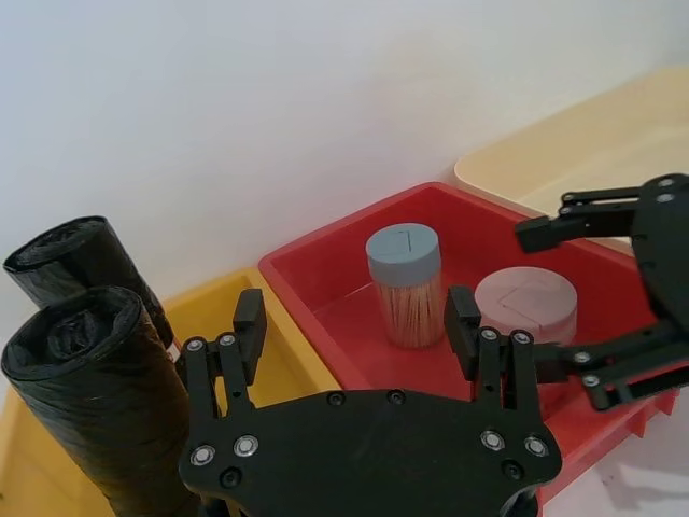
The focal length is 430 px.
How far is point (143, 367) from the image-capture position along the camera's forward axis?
0.459 feet

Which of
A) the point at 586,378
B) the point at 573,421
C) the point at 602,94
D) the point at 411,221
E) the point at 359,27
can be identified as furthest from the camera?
the point at 602,94

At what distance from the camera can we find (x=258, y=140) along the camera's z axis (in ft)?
1.024

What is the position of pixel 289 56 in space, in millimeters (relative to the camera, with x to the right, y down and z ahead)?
(-39, -147, 303)

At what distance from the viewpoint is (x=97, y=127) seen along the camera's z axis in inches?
10.05

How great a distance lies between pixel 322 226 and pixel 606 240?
211 mm

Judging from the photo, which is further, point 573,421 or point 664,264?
point 573,421

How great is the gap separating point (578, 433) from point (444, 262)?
24.4 cm

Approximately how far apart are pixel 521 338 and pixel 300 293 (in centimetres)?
24.5

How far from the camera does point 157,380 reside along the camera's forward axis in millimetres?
146

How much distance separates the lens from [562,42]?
0.430 m

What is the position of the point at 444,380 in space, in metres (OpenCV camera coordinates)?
(0.071, 0.085, 0.297)

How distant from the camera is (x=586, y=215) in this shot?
0.586 feet

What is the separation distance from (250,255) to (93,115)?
144 millimetres

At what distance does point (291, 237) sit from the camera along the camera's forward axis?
0.355 meters

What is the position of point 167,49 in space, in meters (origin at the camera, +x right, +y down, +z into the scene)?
(-0.110, -0.132, 0.262)

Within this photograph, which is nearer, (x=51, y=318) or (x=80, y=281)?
(x=51, y=318)

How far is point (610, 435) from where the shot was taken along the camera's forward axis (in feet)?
0.738

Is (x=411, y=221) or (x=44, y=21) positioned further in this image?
(x=411, y=221)

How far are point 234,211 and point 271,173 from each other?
0.041 metres

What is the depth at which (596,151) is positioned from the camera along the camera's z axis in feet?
1.639

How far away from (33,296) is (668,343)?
0.862 feet

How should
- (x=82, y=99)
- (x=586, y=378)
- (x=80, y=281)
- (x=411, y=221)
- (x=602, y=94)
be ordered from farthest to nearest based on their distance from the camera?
1. (x=602, y=94)
2. (x=411, y=221)
3. (x=82, y=99)
4. (x=80, y=281)
5. (x=586, y=378)
